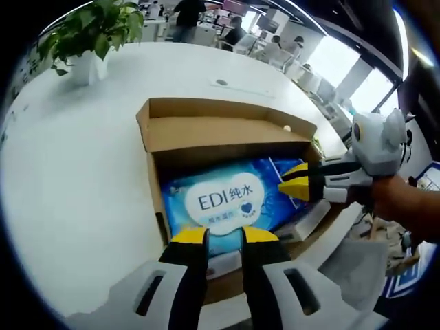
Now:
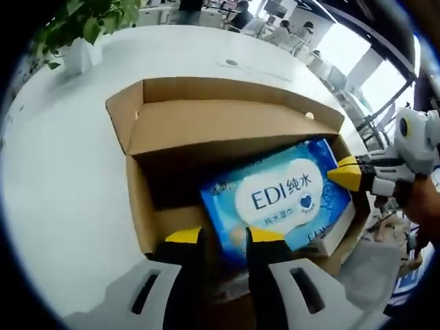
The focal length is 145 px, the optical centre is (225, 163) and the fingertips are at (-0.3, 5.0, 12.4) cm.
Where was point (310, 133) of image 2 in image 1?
[286, 141]
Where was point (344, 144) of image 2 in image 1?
[315, 149]
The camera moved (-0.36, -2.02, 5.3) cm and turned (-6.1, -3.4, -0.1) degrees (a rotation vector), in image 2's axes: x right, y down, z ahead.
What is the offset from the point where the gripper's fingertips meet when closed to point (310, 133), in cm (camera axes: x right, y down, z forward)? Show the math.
In image 1: (286, 141)
Lens distortion: too large to triangulate
Estimated depth ≈ 15.3 cm
Right of the camera ≈ 10.4 cm
Down from the camera ≈ -3.7 cm
Offset = (right, down, depth) - fingertips = (10.4, -3.7, 15.3) - (-0.3, 5.0, 12.4) = (10.7, -8.7, 2.9) cm
Between the fingers? no
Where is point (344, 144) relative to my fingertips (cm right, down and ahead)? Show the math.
In image 1: (315, 149)
Lens distortion: too large to triangulate
Estimated depth ≈ 18.7 cm
Right of the camera ≈ 20.5 cm
Down from the camera ≈ -3.4 cm
Offset = (right, down, depth) - fingertips = (20.5, -3.4, 18.7) - (-0.3, 5.0, 12.4) = (20.8, -8.4, 6.3) cm
Between the fingers? no
